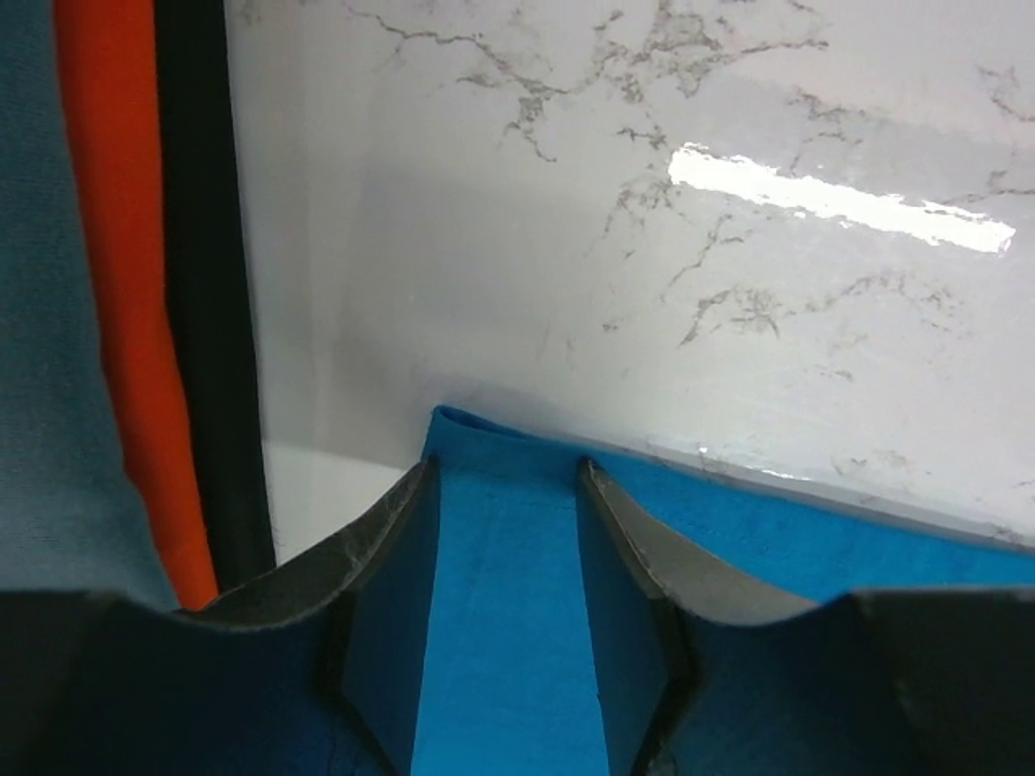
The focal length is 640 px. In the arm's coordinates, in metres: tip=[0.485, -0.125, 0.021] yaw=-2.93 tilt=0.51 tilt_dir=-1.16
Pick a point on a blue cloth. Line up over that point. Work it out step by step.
Blue cloth: pixel (508, 702)
Going straight down, the gripper lands at: (508, 468)
Gap right in the image ≈ -0.001 m
Gap up in the image ≈ -0.080 m
Image right, in the arm's axes = (cos(yaw), sin(yaw)) = (cos(-2.93), sin(-2.93)) = (-0.978, -0.210)
Image up, in the arm's axes = (-sin(yaw), cos(yaw)) = (0.210, -0.978)
Move = gap right · image right + gap up · image up = -0.001 · (-0.978, -0.210) + (-0.080) · (0.210, -0.978) = (-0.016, 0.078) m
New position = tip + move = (0.485, -0.125) + (-0.016, 0.078) = (0.469, -0.047) m
Distance to move = √((-0.016)² + 0.078²) = 0.080 m
Lined up before the move (within 0.02 m)? 0.080 ≥ 0.02, so no
